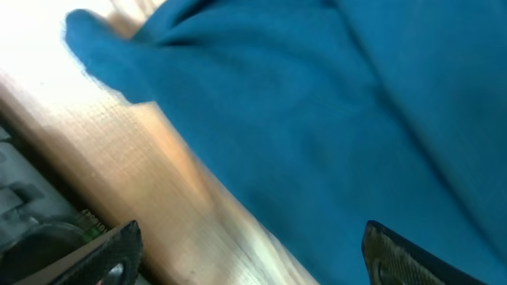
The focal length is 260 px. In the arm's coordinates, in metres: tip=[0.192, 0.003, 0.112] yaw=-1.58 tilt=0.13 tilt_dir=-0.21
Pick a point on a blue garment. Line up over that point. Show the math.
Blue garment: pixel (331, 99)
Going straight down, the gripper lands at: (248, 136)
Error right in the image: about 0.065 m
Error up in the image: about 0.032 m
Image right, in the arm's axes = (cos(yaw), sin(yaw)) = (cos(-1.58), sin(-1.58)) = (-0.009, -1.000)
Image up, in the arm's axes = (-sin(yaw), cos(yaw)) = (1.000, -0.009)
Move = error right * image right + error up * image up = 0.065 * (-0.009, -1.000) + 0.032 * (1.000, -0.009) = (0.031, -0.065) m
Target = tip + move = (0.192, 0.003) + (0.031, -0.065) = (0.223, -0.062) m
Distance to move = sqrt(0.031^2 + (-0.065)^2) = 0.072 m
Already lined up (within 0.02 m)? 0.072 >= 0.02, so no
